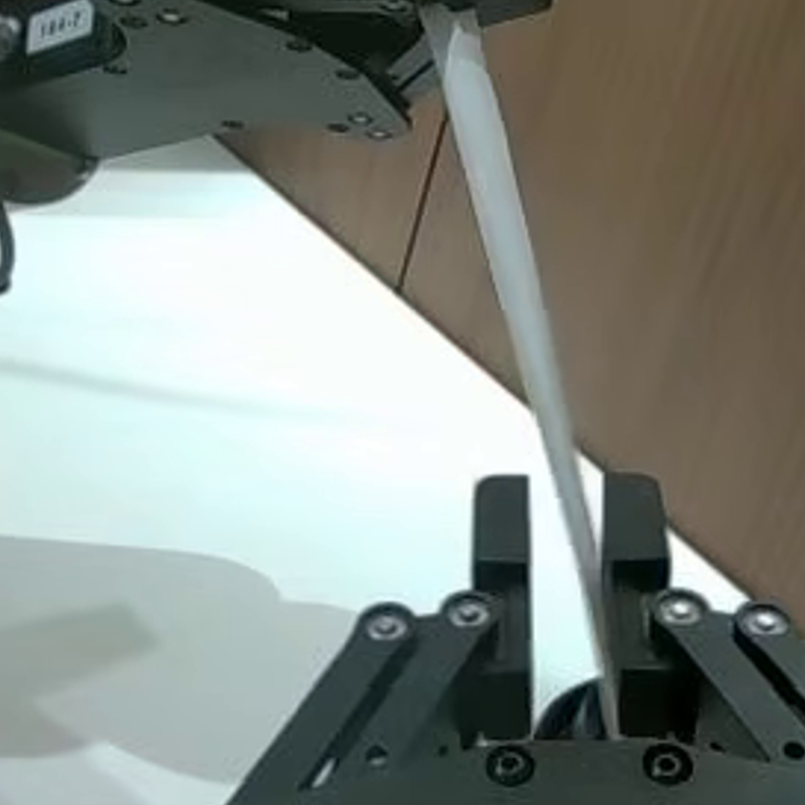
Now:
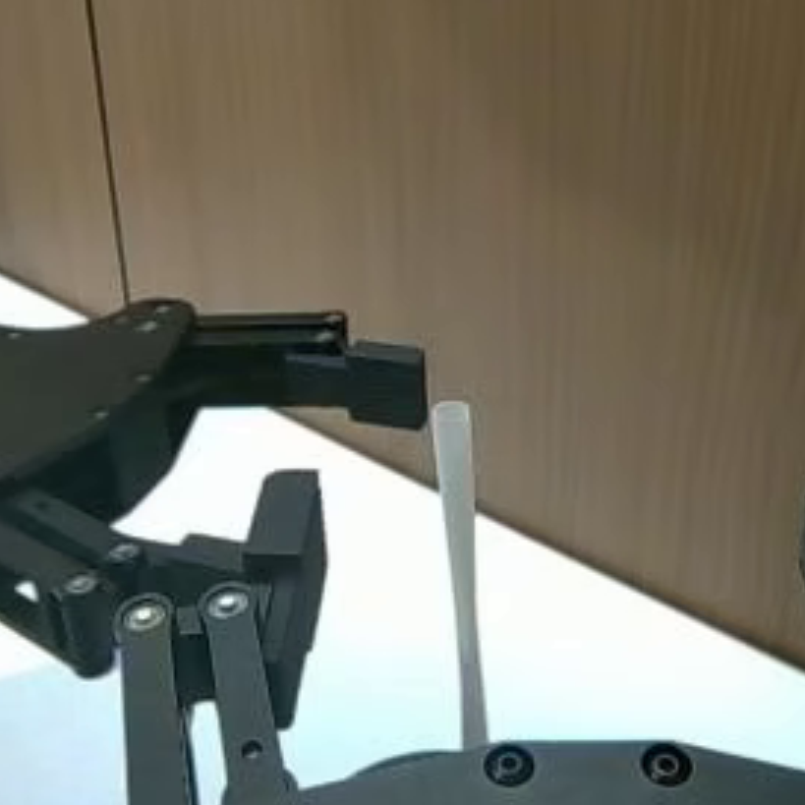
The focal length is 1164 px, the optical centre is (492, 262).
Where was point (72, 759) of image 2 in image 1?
[295, 603]
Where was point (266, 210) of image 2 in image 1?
[583, 206]
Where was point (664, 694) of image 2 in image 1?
out of view
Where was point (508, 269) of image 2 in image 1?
out of view
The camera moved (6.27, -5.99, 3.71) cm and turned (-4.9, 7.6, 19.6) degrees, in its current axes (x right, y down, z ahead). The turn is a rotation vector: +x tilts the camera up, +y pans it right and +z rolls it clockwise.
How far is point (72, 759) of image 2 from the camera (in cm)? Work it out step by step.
In image 1: (295, 603)
Lens distortion: small
With the camera's turn undone = (295, 603) rotated by (4.9, -7.6, -19.6) degrees = (252, 578)
Parallax in y = 578 − 759 = -181 px
Pixels from centre = 578 − 262 = 316 px
Depth = (focal length × move down − pixels from centre × move ahead) / parallax = (1164 × (-5.99) − 316 × 3.71) / (-181) = (-6972.36 − 1172.36) / (-181) = -8144.72 / (-181) = 45.0 cm
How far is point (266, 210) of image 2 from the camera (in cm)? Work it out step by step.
In image 1: (583, 206)
Lens distortion: small
With the camera's turn undone = (583, 206) rotated by (4.9, -7.6, -19.6) degrees = (390, 106)
Parallax in x = 390 − 266 = 124 px
Pixels from centre = 390 − 492 = -102 px
Depth = (focal length × move right − pixels from centre × move ahead) / parallax = (1164 × 6.27 − (-102) × 3.71) / 124 = (7298.28 − (-378.42)) / 124 = 7676.7 / 124 = 61.9 cm
